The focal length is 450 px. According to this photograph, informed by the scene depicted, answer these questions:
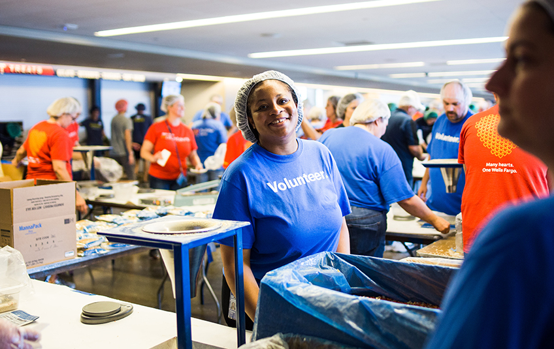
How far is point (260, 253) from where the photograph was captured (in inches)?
59.9

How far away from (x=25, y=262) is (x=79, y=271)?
3071 mm

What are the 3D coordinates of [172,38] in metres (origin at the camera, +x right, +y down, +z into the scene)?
(-1.86, -2.42, 7.97)

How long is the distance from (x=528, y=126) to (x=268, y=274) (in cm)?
66

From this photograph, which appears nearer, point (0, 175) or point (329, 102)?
point (0, 175)

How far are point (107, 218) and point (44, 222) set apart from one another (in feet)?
3.81

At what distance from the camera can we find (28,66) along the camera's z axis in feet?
35.2

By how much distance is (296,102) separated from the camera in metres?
1.79

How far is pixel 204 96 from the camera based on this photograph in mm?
15039

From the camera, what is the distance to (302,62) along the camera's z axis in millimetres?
11508

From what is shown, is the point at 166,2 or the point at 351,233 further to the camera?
the point at 166,2

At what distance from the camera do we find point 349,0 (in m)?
5.37

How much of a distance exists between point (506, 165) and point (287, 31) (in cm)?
579

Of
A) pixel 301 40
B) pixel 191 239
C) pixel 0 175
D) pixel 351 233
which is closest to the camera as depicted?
pixel 191 239

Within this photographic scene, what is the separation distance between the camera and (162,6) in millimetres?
5586

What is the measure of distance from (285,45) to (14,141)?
22.2 feet

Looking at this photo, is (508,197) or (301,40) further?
(301,40)

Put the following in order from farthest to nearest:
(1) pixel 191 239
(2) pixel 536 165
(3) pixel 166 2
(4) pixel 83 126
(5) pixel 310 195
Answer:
1. (4) pixel 83 126
2. (3) pixel 166 2
3. (2) pixel 536 165
4. (5) pixel 310 195
5. (1) pixel 191 239

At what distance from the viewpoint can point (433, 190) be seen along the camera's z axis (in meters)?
3.49

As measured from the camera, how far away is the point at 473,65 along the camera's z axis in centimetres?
1211

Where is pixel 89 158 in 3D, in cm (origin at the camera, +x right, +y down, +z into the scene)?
(-231, -20, 553)

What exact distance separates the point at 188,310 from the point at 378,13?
5.80m

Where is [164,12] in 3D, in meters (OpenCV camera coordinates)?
(-1.49, -2.14, 5.95)
